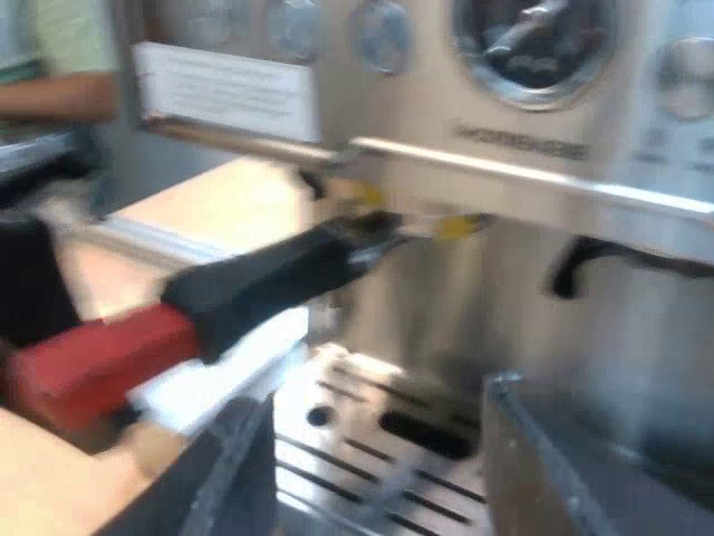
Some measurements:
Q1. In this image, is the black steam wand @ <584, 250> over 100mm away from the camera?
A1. Yep

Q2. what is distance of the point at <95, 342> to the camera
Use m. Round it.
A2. 0.21m

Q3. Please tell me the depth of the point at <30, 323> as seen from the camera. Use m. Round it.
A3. 0.21m

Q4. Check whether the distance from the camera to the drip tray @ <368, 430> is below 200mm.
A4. Nope

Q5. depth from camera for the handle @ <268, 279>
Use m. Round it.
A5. 0.23m

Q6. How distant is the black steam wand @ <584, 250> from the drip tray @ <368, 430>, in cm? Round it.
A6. 16cm

